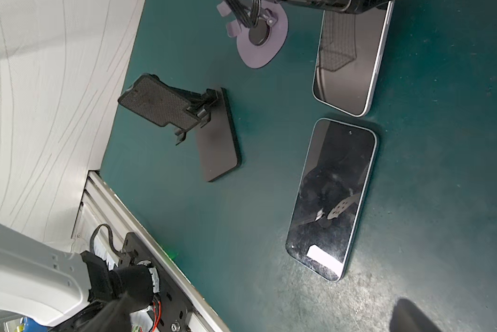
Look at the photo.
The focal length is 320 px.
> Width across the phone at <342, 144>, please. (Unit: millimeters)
68 millimeters
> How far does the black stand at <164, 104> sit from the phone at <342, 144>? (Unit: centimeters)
22.1 centimeters
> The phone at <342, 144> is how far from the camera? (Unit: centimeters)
32.1 centimeters
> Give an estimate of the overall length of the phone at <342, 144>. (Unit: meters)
0.145 meters
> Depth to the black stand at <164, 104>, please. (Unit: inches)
15.6 inches
